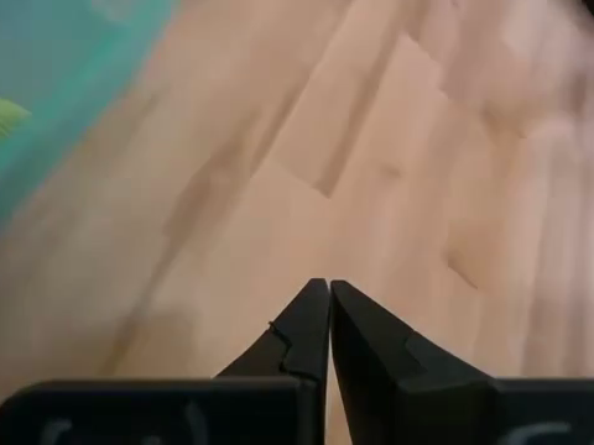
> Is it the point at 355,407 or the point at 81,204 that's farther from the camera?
It's the point at 81,204.
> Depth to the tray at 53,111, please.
Approximately 16.0 cm.
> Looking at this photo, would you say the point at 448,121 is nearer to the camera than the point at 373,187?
No.
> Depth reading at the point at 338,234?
Estimated at 21.6 cm.
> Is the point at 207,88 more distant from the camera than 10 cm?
Yes.
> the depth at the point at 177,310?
16.6 cm.
